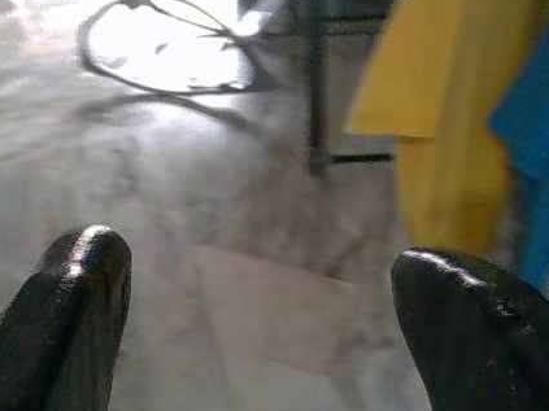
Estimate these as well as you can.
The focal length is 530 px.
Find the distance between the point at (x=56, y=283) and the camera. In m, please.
Around 0.07 meters.
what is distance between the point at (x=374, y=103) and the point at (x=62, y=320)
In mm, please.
Around 546 millimeters.
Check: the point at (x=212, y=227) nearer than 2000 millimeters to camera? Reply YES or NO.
YES.
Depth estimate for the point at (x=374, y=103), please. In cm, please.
Around 58 centimeters.
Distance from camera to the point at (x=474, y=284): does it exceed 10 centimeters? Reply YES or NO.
NO.
